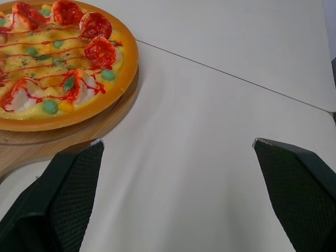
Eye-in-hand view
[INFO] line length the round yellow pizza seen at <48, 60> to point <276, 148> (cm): 20
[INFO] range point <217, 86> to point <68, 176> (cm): 22
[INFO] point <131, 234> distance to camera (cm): 16
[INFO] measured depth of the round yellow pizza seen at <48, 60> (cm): 20
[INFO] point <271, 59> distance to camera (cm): 31
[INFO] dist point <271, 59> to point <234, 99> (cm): 10
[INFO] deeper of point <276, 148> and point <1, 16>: point <1, 16>
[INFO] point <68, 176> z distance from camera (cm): 6
